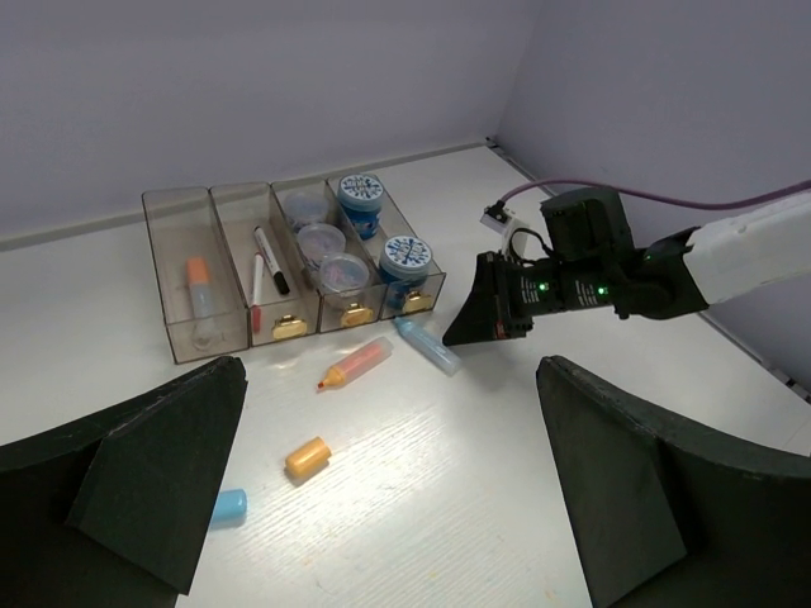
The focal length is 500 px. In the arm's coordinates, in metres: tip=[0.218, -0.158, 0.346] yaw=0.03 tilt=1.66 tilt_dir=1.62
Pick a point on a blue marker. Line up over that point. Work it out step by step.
Blue marker: at (435, 351)
Going straight down, the gripper lands: below the picture
Offset right in the picture ≈ 0.103 m
Offset up in the picture ≈ 0.287 m
Picture right, in the arm's axes = (cos(yaw), sin(yaw)) = (cos(0.03), sin(0.03)) = (1.000, 0.030)
Picture up, in the arm's axes = (-sin(yaw), cos(yaw)) = (-0.030, 1.000)
Move = offset right · picture right + offset up · picture up = 0.103 · (1.000, 0.030) + 0.287 · (-0.030, 1.000) = (0.094, 0.290) m
Target = tip + move = (0.218, -0.158) + (0.094, 0.290) = (0.312, 0.132) m
Length of the move = √(0.094² + 0.290²) = 0.305 m
Lined up before moving (within 0.02 m)? 0.305 ≥ 0.02, so no
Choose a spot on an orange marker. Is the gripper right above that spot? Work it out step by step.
Orange marker: at (356, 364)
Going straight down, the gripper lands: below the picture
Offset right in the picture ≈ 0.011 m
Offset up in the picture ≈ 0.252 m
Picture right, in the arm's axes = (cos(yaw), sin(yaw)) = (cos(0.03), sin(0.03)) = (1.000, 0.030)
Picture up, in the arm's axes = (-sin(yaw), cos(yaw)) = (-0.030, 1.000)
Move = offset right · picture right + offset up · picture up = 0.011 · (1.000, 0.030) + 0.252 · (-0.030, 1.000) = (0.003, 0.252) m
Target = tip + move = (0.218, -0.158) + (0.003, 0.252) = (0.221, 0.094) m
Length of the move = √(0.003² + 0.252²) = 0.252 m
Lined up (within 0.02 m)? 0.252 ≥ 0.02, so no
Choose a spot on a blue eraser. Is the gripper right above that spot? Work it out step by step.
Blue eraser: at (232, 503)
Going straight down, the gripper lands: below the picture
Offset right in the picture ≈ -0.085 m
Offset up in the picture ≈ 0.086 m
Picture right, in the arm's axes = (cos(yaw), sin(yaw)) = (cos(0.03), sin(0.03)) = (1.000, 0.030)
Picture up, in the arm's axes = (-sin(yaw), cos(yaw)) = (-0.030, 1.000)
Move = offset right · picture right + offset up · picture up = -0.085 · (1.000, 0.030) + 0.086 · (-0.030, 1.000) = (-0.088, 0.083) m
Target = tip + move = (0.218, -0.158) + (-0.088, 0.083) = (0.130, -0.075) m
Length of the move = √((-0.088)² + 0.083²) = 0.121 m
Lined up (within 0.02 m)? 0.121 ≥ 0.02, so no
